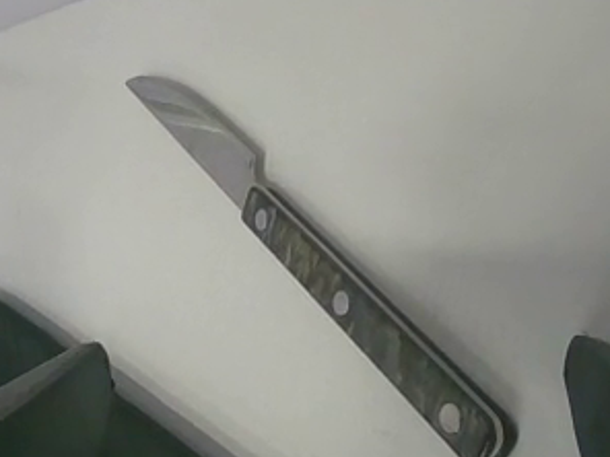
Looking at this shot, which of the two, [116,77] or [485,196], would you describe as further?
[116,77]

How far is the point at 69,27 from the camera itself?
0.42m

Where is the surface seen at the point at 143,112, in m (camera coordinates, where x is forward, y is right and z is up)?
(0.331, -0.065, 0.047)

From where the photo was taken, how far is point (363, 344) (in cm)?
19.6

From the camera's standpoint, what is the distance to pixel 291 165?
0.772ft

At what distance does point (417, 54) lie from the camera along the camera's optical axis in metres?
0.19

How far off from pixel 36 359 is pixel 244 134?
20.0cm

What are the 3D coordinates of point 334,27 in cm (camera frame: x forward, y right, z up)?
(22.3, 0.8, 5.5)

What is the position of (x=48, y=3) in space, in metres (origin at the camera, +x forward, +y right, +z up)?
(0.432, -0.134, 0.118)

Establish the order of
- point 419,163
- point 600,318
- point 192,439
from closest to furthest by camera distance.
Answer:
point 600,318 < point 419,163 < point 192,439

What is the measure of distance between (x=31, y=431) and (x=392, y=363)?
94mm

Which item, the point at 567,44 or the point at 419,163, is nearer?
the point at 567,44

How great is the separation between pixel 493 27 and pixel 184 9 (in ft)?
0.54

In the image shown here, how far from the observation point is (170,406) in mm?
290

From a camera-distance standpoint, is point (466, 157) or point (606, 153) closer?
point (606, 153)

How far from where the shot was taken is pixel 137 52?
1.122ft

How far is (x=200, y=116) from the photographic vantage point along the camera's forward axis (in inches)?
11.23

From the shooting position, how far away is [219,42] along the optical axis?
0.28 m

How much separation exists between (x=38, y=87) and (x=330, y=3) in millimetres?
286

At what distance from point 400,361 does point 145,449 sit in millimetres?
141

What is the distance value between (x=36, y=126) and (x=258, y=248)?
0.26m

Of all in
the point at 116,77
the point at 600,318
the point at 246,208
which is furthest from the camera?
the point at 116,77

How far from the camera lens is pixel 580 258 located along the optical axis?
14.9cm
